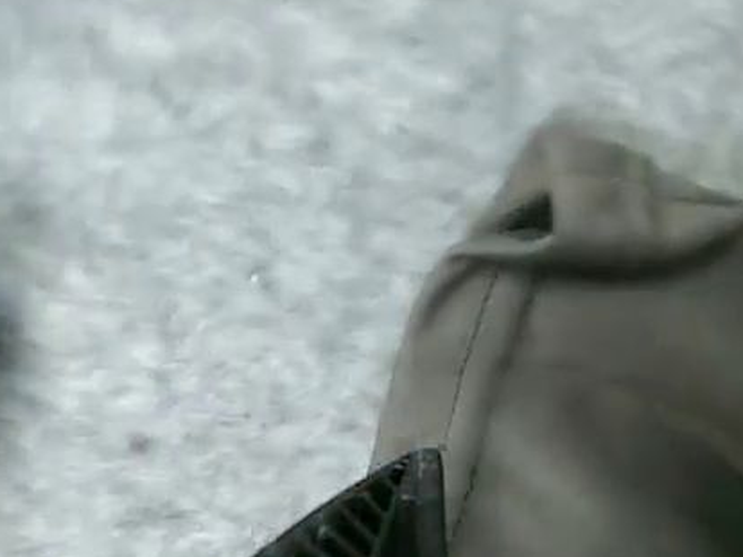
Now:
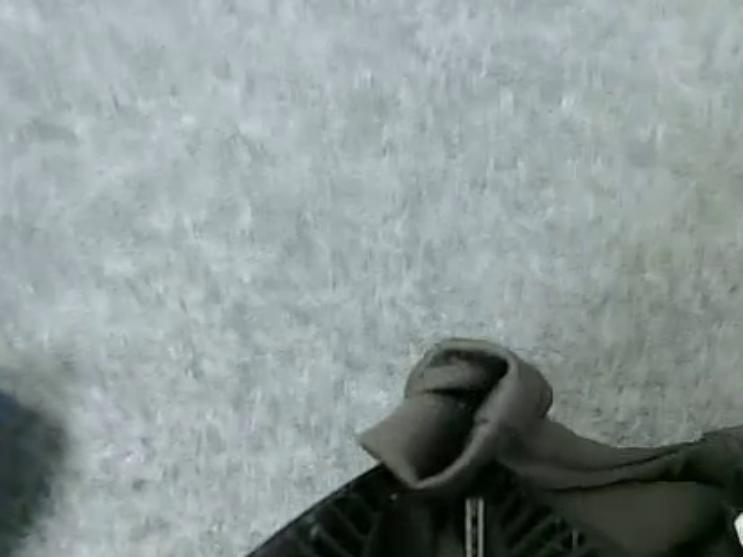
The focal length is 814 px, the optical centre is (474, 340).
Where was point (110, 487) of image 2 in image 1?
[92, 439]
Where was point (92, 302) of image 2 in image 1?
[84, 101]
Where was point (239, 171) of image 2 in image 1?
out of view
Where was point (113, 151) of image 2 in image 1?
out of view
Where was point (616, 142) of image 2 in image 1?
out of view
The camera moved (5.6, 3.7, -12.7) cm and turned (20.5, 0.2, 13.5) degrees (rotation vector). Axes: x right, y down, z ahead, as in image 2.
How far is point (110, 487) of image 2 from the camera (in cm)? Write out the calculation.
Match in image 1: (92, 439)
Lens distortion: small
Without the rotation = (92, 439) rotated by (-20.5, -0.2, -13.5) degrees = (110, 866)
Shift in y = 866 − 487 = 379 px
Pixels from centre = 866 − 340 = 526 px
Depth = (focal length × move down − pixels from centre × move ahead) / shift = (814 × 3.7 − 526 × (-12.7)) / 379 = (3011.8 − (-6680.2)) / 379 = 9692 / 379 = 25.6 cm
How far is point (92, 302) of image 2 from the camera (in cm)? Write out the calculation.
Match in image 1: (84, 101)
Lens distortion: small
Without the rotation = (84, 101) rotated by (-20.5, -0.2, -13.5) degrees = (78, 492)
Shift in y = 492 − 302 = 190 px
Pixels from centre = 492 − 340 = 152 px
Depth = (focal length × move down − pixels from centre × move ahead) / shift = (814 × 3.7 − 152 × (-12.7)) / 190 = (3011.8 − (-1930.4)) / 190 = 4942.2 / 190 = 26.0 cm
